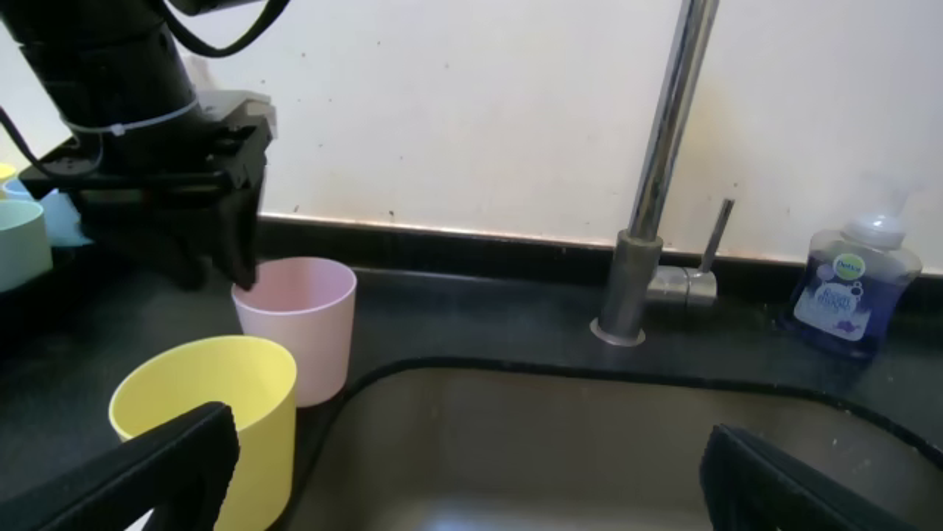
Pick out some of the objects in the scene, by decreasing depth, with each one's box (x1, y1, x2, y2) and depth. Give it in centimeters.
soap dispenser bottle: [782, 195, 922, 358], 40.3 cm
metal faucet: [591, 0, 734, 347], 39.9 cm
sink: [287, 369, 943, 531], 34.0 cm
pink cup: [231, 257, 357, 407], 34.0 cm
yellow cup: [109, 336, 296, 531], 26.1 cm

